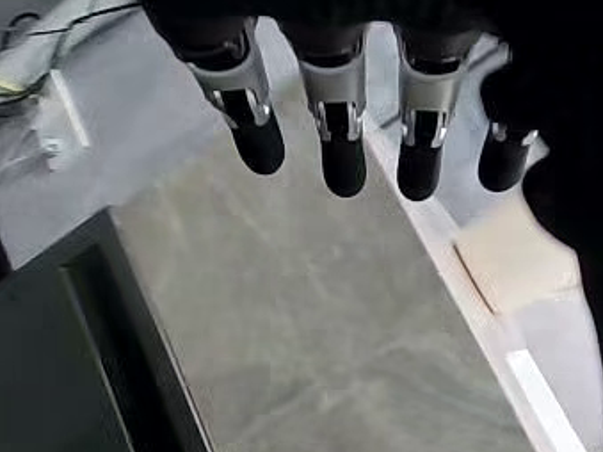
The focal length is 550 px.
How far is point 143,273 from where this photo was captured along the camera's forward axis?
35.6 cm

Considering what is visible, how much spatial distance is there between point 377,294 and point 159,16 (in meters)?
0.213

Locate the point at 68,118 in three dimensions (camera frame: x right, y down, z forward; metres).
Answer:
(-0.374, -0.173, 1.017)

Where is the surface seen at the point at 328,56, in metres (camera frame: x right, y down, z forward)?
(0.006, -0.038, 0.130)

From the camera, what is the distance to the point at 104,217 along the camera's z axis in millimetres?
381

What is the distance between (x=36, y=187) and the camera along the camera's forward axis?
1023 millimetres

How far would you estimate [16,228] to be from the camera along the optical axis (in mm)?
1023

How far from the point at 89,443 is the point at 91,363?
47 mm

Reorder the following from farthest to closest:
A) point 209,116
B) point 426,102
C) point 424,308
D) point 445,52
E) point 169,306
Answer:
point 209,116 > point 169,306 > point 424,308 > point 426,102 > point 445,52

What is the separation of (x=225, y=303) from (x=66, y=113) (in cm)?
80.0

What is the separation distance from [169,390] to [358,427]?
0.116 m

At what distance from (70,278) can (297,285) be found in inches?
6.16

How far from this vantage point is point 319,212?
1.033 feet

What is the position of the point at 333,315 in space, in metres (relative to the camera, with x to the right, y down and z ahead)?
(0.017, 0.048, 0.300)

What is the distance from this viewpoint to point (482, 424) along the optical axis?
0.842ft

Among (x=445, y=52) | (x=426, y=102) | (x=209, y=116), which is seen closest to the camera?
(x=445, y=52)

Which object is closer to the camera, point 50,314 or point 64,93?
point 50,314

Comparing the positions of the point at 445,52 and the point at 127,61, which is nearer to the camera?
the point at 445,52

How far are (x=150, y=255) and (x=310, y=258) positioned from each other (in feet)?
0.343

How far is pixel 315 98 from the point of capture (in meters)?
0.150

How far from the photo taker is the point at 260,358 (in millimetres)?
313

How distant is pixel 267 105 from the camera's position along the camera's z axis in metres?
0.153

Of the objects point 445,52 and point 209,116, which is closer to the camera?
point 445,52
